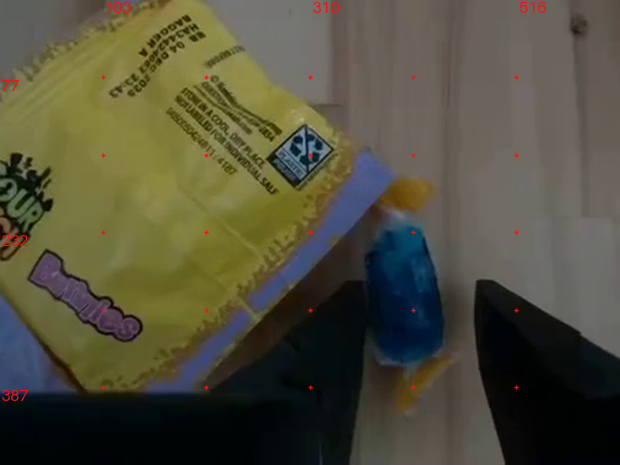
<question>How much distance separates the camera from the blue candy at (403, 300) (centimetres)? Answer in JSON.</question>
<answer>{"estimate_cm": 10}</answer>
